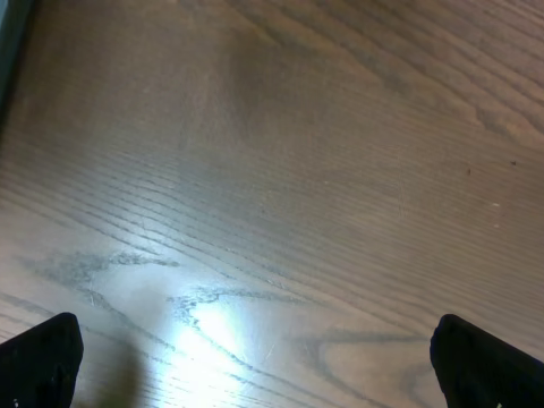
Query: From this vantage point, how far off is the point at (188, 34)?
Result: The depth is 0.259 metres.
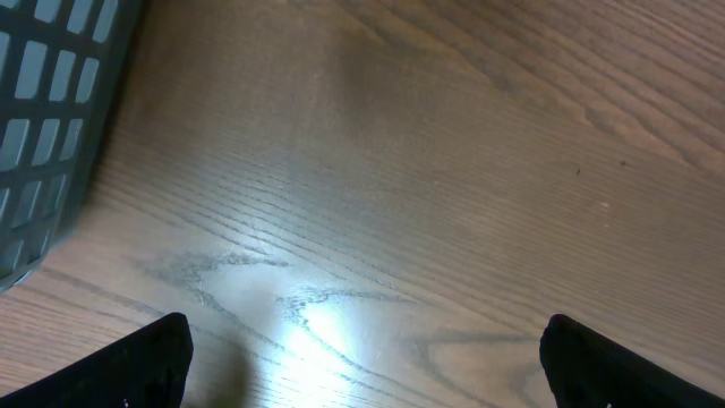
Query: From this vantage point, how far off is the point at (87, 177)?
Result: The depth is 0.265 metres.
